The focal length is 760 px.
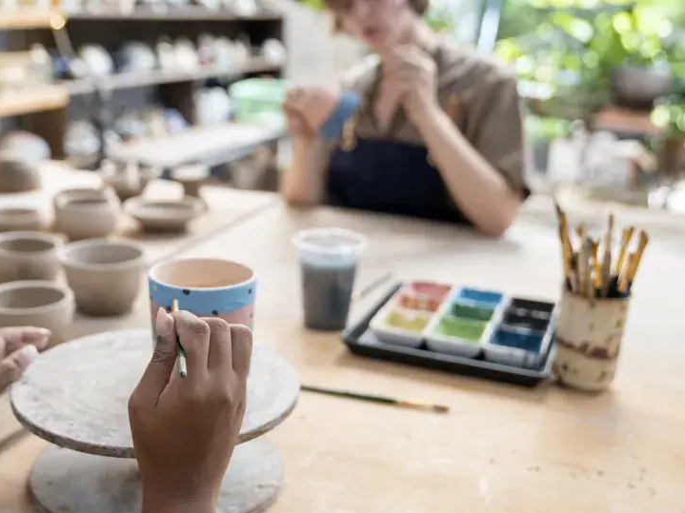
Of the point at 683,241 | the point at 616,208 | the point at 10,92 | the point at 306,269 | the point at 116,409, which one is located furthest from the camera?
the point at 616,208

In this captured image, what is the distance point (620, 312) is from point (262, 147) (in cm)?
416

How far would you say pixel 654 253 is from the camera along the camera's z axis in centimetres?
183

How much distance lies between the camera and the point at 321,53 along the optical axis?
5591mm

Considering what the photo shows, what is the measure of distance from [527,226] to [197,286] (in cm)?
126

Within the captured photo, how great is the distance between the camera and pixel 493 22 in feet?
18.5

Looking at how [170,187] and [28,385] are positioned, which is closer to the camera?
[28,385]

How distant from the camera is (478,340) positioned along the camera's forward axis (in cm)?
118

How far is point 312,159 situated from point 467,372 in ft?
3.81

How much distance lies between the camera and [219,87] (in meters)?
5.14

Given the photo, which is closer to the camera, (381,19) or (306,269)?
(306,269)

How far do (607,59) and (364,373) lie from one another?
445cm

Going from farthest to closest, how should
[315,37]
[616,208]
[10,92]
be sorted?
[315,37], [616,208], [10,92]

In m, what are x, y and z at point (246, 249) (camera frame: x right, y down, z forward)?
(-0.22, -0.01, 1.71)

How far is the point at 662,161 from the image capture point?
4.98 meters

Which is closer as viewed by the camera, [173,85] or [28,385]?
[28,385]

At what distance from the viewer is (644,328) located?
1368 mm

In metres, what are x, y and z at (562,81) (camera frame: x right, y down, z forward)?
(1.45, -1.15, 5.15)

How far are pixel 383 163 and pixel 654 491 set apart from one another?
1463 mm

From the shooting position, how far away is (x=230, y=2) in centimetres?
471

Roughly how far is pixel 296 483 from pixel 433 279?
2.48ft

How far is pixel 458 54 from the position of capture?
2216 millimetres

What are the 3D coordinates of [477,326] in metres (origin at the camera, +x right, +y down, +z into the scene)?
(0.21, 0.11, 1.22)
